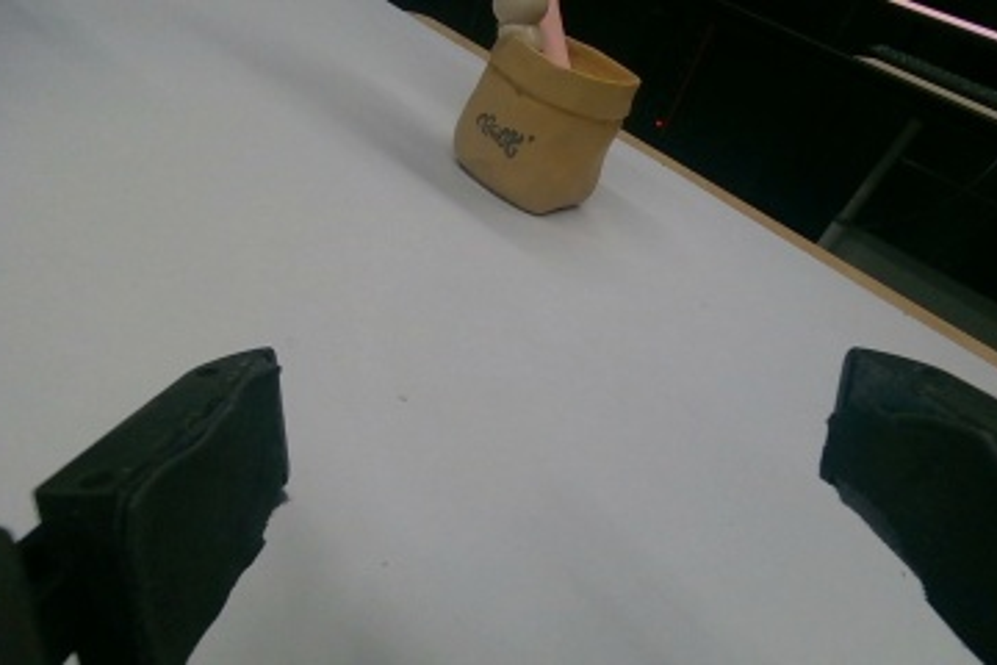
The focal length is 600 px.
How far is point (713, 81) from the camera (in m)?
1.77
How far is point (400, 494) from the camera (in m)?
0.16
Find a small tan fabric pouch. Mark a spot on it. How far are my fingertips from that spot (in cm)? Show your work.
Where the fingertips would meet: at (553, 367), depth ~ 11.2 cm
Small tan fabric pouch: at (544, 112), depth ~ 29.7 cm
Ahead = object depth - fingertip depth = 29.7 - 11.2 = 18.5 cm
Right of the fingertips ~ 1.0 cm
Down from the fingertips ~ -11.5 cm
Straight-line distance = sqrt(ahead**2 + right**2 + down**2) = sqrt(18.5**2 + 1.0**2 + (-11.5)**2) = 21.8 cm
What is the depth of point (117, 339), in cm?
17.5
